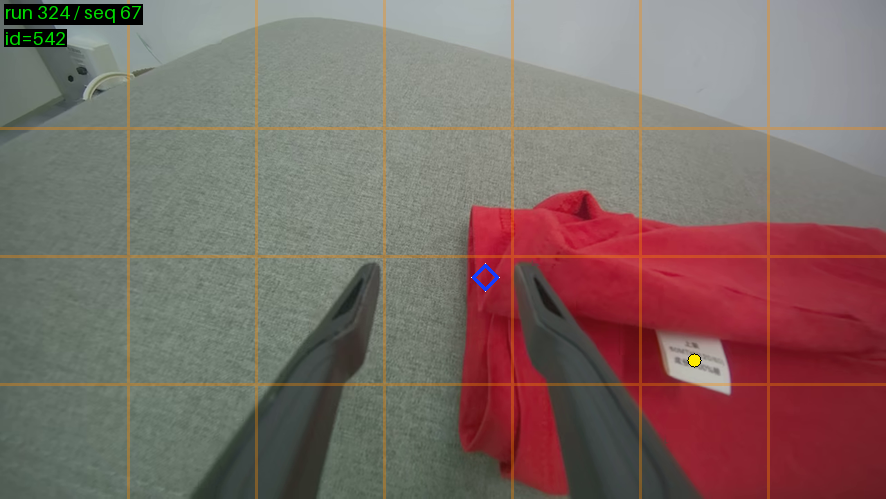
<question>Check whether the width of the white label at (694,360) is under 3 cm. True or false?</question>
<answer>True.</answer>
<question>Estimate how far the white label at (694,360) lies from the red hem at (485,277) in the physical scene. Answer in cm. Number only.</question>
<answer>8</answer>
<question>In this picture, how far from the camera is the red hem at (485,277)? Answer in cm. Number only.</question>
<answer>13</answer>
